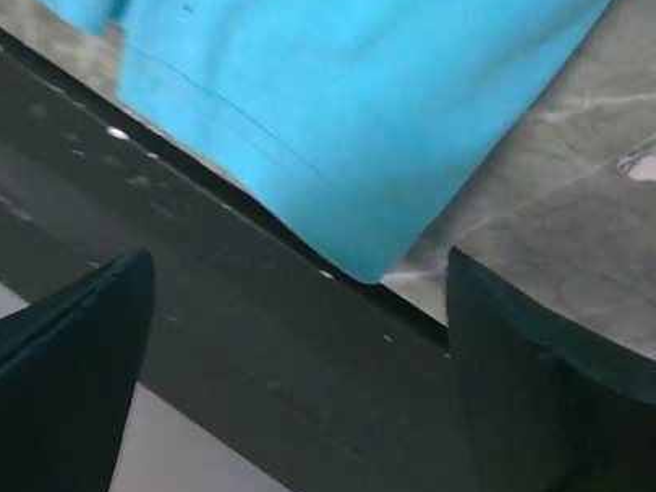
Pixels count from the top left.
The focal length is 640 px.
What depth would a depth sensor at the camera report for the spot at pixel (308, 322), in centimeters? Roughly is fine. About 21 centimetres.
quick q: the spot at pixel (256, 436) farther from cam than the spot at pixel (496, 62)? Write 1 for yes and 0 for no. 1
I'd like the distance from the camera to the spot at pixel (289, 462). Report lengths in centimeters. Roughly is fine. About 26 centimetres.
The spot at pixel (295, 248) and the spot at pixel (545, 125): which one is nearer to the camera? The spot at pixel (545, 125).
Could you estimate how far the spot at pixel (499, 67) is from the camera, in centimeters? Roughly is fine. About 12 centimetres.
